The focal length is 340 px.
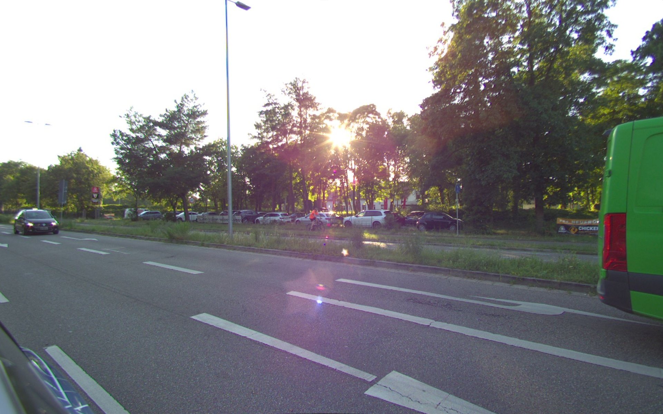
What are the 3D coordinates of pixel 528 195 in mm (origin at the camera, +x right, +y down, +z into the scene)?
(12815, -660, 21856)

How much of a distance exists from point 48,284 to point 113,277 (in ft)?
3.76

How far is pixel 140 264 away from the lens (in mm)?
9578

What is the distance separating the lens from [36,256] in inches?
459

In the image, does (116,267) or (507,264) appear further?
(116,267)

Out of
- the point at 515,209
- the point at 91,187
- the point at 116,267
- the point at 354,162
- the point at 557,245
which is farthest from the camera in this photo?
the point at 91,187

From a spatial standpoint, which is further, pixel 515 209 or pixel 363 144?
pixel 363 144

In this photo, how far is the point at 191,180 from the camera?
3752 cm

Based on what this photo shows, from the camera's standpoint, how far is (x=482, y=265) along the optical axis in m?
7.41

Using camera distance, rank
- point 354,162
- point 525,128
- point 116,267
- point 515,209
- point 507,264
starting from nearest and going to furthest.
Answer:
point 507,264 → point 116,267 → point 525,128 → point 515,209 → point 354,162

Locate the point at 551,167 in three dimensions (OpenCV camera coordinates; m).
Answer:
(13.38, -2.23, 20.51)

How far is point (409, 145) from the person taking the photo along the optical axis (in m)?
41.8

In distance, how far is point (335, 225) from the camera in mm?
30965

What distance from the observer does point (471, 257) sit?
7876 millimetres

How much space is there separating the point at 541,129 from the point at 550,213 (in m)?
16.3

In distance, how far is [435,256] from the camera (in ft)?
28.2

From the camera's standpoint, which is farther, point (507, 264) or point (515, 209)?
point (515, 209)

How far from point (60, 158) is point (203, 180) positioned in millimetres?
49196

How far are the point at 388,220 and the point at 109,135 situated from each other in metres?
29.7

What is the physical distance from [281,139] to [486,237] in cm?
3422

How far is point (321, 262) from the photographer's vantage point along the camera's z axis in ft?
31.2

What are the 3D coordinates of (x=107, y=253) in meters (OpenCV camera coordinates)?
(-7.77, 1.64, 12.24)

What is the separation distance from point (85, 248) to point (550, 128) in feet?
80.3
